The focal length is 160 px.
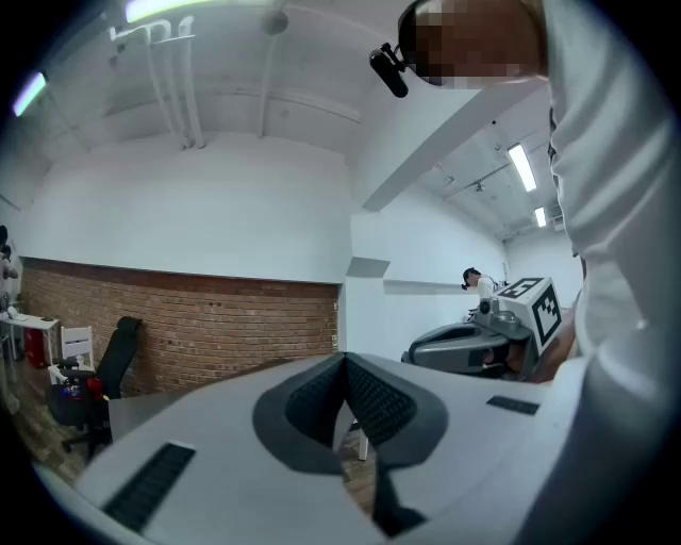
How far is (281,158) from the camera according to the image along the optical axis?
1424 millimetres

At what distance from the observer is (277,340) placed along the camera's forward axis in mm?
1241

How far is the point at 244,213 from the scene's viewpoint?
1.193 m

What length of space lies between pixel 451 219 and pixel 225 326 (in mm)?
3367

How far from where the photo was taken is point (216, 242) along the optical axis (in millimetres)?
1070

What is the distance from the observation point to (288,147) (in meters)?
1.483

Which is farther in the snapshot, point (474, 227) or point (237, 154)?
point (474, 227)

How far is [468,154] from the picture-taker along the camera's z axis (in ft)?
4.705

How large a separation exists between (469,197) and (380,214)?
213.0 centimetres

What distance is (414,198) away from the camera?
2049mm

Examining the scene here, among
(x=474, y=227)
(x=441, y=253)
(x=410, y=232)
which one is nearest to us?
(x=410, y=232)

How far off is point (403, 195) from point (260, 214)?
1.791 meters

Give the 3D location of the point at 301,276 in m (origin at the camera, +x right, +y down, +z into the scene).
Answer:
(-0.328, 0.029, 1.292)

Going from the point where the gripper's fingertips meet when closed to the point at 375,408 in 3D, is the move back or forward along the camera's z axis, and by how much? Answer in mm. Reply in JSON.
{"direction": "back", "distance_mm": 41}

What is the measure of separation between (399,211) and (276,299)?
172.4 cm

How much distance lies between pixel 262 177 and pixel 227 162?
42.3 centimetres

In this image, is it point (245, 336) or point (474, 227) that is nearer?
point (245, 336)

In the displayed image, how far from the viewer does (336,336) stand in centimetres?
144.5

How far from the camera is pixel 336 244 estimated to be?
4.824ft

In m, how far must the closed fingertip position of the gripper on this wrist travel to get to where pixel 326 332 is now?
1.404

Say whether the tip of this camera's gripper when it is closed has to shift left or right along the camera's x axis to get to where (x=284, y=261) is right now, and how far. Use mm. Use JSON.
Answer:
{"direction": "left", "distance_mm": 471}

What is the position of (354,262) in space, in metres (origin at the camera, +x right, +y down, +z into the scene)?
(0.110, -0.086, 1.313)

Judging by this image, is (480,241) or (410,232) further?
(480,241)

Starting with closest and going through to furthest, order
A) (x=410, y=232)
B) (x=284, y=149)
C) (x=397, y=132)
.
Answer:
1. (x=397, y=132)
2. (x=284, y=149)
3. (x=410, y=232)

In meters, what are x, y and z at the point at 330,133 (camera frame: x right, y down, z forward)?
(-0.127, -1.584, 1.481)

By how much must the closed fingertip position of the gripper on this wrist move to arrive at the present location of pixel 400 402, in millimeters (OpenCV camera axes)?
(18, 4, -53)

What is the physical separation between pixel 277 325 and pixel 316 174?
1.551 m
